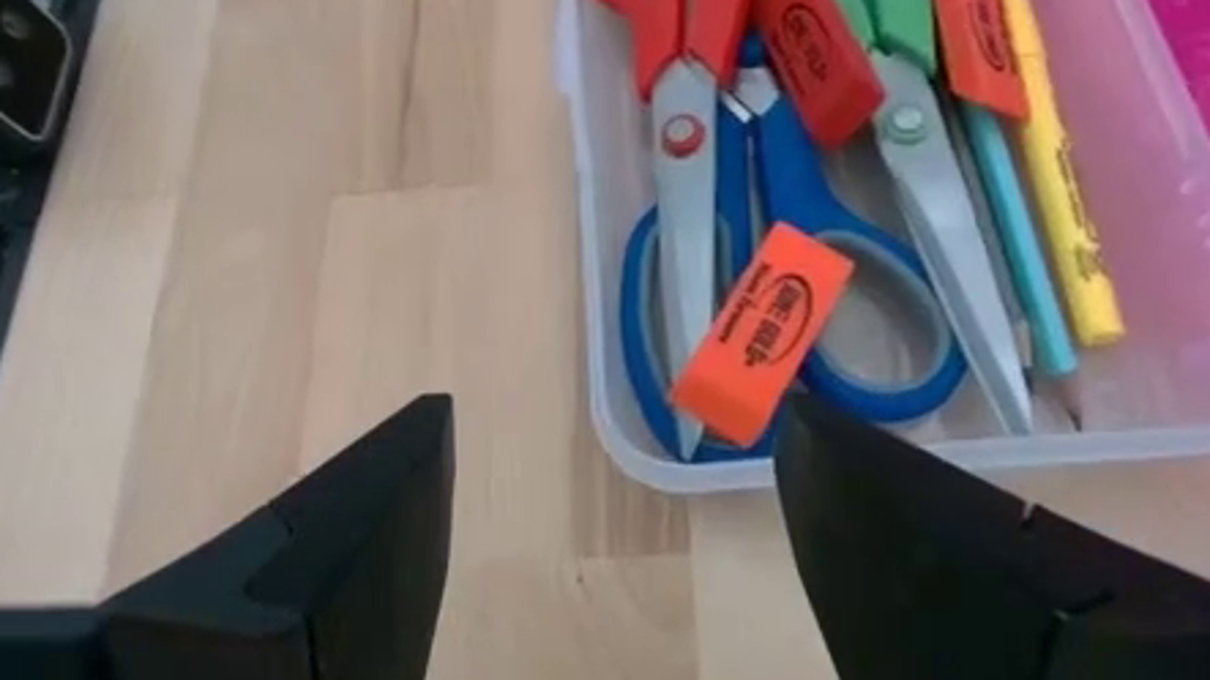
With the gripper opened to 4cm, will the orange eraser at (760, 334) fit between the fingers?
Yes
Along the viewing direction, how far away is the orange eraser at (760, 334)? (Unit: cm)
18.9cm
